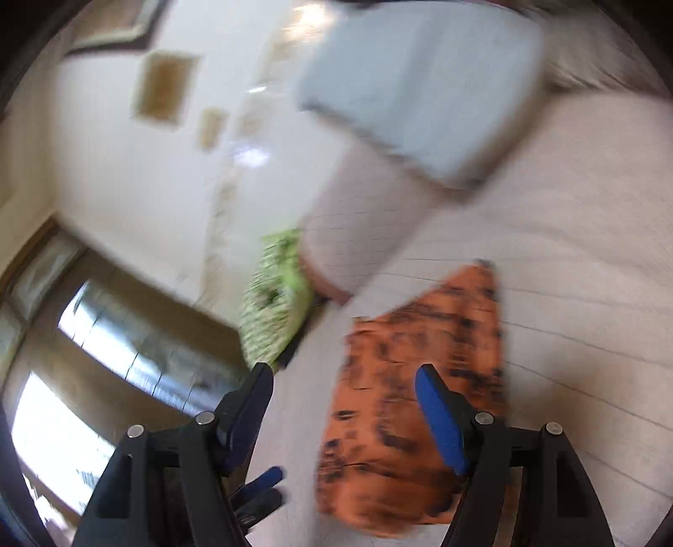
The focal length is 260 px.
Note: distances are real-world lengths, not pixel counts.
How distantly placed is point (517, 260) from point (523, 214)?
5.9cm

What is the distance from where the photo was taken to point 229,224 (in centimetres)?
95.6

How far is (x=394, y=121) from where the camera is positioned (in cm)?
28.5

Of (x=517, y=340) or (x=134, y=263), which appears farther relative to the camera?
(x=134, y=263)

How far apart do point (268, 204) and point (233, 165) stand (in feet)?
0.645

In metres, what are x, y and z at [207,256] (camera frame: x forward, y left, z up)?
(1.105, 0.620, 0.174)

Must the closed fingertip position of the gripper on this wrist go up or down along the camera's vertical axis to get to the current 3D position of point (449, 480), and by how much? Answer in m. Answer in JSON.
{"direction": "down", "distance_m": 0.095}

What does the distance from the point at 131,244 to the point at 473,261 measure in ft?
5.417

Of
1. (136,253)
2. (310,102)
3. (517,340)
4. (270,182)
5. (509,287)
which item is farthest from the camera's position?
(136,253)

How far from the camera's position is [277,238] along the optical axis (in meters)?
0.912

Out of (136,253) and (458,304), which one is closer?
(458,304)

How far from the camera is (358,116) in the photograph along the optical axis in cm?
32.7

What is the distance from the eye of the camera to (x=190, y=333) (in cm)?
124.1

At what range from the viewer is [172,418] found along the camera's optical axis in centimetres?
95.9

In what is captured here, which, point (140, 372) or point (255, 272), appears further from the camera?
point (140, 372)

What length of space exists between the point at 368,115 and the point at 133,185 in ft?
3.908

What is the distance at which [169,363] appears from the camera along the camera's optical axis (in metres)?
1.095

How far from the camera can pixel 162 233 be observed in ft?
3.439

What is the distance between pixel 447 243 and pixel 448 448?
332 millimetres

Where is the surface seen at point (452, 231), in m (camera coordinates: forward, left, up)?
(0.354, -0.170, 0.093)

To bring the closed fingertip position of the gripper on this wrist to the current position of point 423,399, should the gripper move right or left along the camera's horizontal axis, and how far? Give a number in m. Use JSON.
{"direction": "right", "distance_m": 0.035}

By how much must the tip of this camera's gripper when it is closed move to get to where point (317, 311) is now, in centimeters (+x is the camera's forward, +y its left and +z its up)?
(69.8, 7.1, -2.1)

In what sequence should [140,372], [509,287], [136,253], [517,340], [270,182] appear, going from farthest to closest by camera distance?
[136,253] → [140,372] → [270,182] → [509,287] → [517,340]

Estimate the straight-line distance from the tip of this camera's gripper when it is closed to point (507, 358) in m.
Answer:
0.151

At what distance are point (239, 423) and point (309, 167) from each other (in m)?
0.787

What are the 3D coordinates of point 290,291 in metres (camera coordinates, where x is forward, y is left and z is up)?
(0.696, 0.133, 0.005)

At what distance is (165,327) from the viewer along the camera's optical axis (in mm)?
1175
